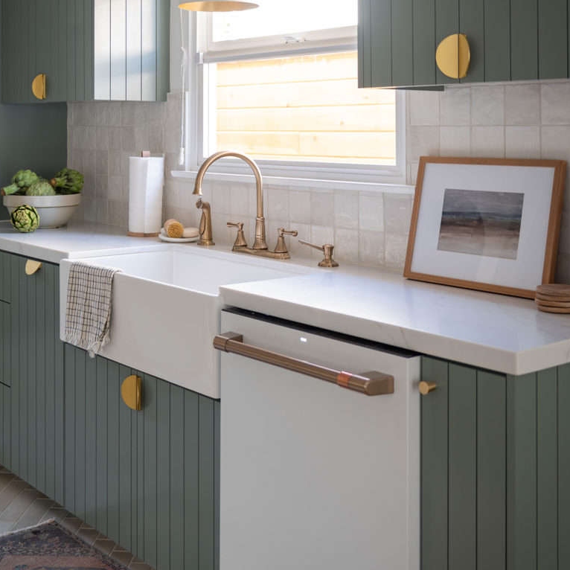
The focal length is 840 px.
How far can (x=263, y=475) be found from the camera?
1.99 meters

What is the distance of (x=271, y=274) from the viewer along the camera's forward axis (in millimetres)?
2639

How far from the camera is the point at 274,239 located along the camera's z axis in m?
2.88

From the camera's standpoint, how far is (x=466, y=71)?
185 centimetres

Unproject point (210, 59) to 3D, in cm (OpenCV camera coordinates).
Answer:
(-28, -85, 314)

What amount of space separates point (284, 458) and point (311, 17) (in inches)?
60.6

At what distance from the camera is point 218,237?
3.13 m

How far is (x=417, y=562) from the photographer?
1678 mm

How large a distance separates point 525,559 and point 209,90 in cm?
221

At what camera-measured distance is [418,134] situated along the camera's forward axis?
7.82 feet

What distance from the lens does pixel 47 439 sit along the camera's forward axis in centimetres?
293

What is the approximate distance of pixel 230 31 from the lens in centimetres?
310

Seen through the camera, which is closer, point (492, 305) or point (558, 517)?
point (558, 517)

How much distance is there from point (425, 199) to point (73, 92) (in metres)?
1.60

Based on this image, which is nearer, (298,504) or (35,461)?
(298,504)

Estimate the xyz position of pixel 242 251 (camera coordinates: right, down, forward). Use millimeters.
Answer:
(-141, -111, 2800)

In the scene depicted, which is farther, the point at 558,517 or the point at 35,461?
the point at 35,461

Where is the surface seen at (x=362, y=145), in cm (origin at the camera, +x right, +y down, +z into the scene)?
(25, -44, 267)

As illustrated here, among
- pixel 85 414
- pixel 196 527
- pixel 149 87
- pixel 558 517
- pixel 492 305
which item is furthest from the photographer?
pixel 149 87

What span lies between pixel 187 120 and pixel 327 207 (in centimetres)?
87

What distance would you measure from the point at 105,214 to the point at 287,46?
4.36ft

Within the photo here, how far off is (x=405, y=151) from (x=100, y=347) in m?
1.08

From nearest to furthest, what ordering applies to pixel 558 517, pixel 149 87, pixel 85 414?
pixel 558 517 < pixel 85 414 < pixel 149 87
